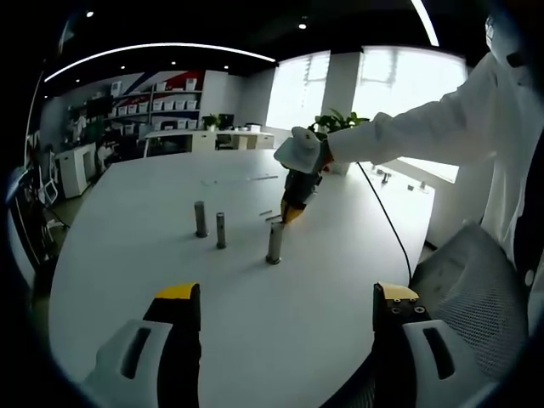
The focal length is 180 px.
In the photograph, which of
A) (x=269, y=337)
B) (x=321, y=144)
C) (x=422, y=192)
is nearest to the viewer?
(x=269, y=337)

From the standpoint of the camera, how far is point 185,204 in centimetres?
40.4

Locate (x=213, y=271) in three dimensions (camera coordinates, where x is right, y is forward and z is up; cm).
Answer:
(-10.5, 24.2, -9.4)

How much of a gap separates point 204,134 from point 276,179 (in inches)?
100.36

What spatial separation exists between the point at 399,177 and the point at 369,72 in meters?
1.96

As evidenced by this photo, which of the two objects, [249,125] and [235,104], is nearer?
[249,125]

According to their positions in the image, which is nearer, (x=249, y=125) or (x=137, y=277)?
(x=137, y=277)

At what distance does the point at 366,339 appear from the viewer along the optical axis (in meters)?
0.17

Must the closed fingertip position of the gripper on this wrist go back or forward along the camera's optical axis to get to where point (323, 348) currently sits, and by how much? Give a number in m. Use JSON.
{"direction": "forward", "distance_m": 0.042}

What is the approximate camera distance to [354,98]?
7.541 feet

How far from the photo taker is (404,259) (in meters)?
0.33

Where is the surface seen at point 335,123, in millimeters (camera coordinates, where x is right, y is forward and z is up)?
(280, 889, 465)

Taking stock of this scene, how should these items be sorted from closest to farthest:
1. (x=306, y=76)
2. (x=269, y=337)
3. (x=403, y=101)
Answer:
1. (x=269, y=337)
2. (x=403, y=101)
3. (x=306, y=76)

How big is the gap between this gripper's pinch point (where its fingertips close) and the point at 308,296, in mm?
136

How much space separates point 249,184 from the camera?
58.4 cm

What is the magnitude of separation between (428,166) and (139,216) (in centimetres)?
268.7

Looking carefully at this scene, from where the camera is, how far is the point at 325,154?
314 millimetres

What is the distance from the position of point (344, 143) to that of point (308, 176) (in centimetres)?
9.2

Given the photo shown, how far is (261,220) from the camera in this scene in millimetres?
395

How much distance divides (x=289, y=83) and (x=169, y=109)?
327.5 cm

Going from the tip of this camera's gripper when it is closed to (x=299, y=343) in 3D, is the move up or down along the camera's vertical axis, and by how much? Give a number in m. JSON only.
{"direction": "down", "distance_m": 0.095}

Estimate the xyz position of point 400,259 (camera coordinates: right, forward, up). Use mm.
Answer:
(256, 327, -114)

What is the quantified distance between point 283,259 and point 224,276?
10.2cm

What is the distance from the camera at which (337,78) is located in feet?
7.92

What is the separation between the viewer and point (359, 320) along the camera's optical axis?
0.642 ft

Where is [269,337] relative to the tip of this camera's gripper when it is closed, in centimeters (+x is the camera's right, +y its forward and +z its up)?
(-2.1, 5.0, -8.8)
